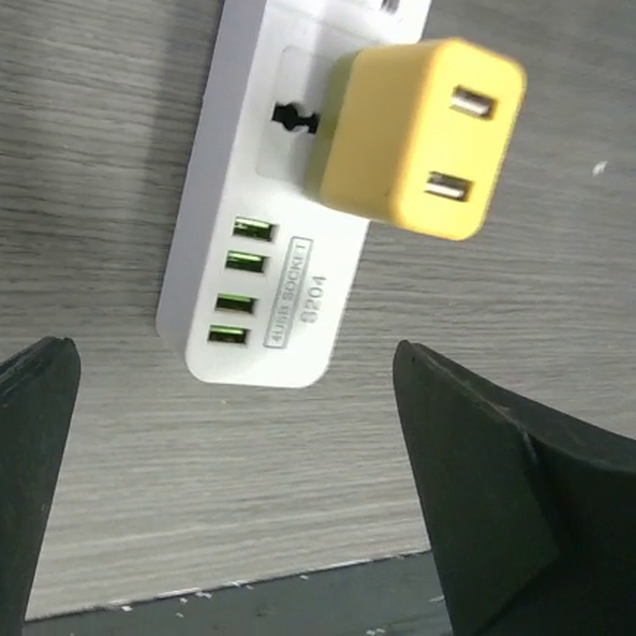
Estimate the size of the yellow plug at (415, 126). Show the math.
Real size ≈ 3.9 cm
Edges: (389, 223), (440, 40)
Size in the image = √((440 − 389)² + (223 − 40)²) = 190 px
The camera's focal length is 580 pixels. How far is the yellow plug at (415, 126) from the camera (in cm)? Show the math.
Distance = focal length × real size ÷ size in the image = 580 × 3.9 ÷ 190 = 11.9 cm
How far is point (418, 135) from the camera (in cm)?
11.9
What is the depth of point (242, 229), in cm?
16.1
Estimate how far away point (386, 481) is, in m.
0.25
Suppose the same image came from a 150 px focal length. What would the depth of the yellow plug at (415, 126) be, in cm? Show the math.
Distance = focal length × real size ÷ size in the image = 150 × 3.9 ÷ 190 = 3.1 cm
